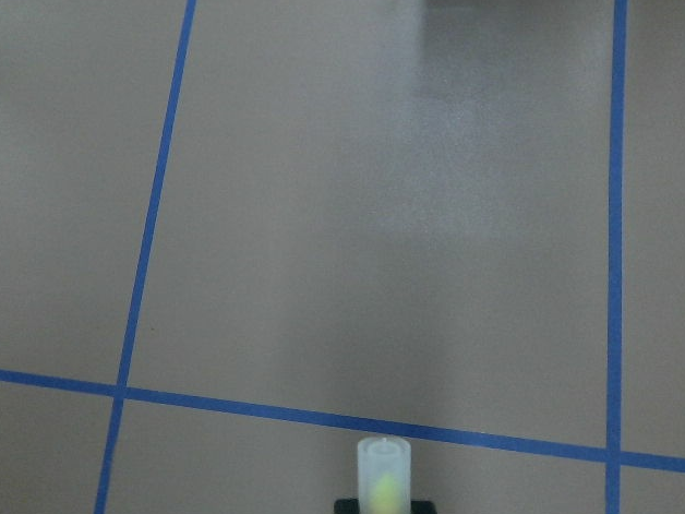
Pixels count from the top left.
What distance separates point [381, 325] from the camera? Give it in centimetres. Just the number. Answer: 41.6
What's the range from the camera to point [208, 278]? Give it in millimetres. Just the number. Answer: 449
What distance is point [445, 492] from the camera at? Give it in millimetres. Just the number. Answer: 385
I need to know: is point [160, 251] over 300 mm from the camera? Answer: Yes
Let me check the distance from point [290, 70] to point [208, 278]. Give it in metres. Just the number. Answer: 0.209
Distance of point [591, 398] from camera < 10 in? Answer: No
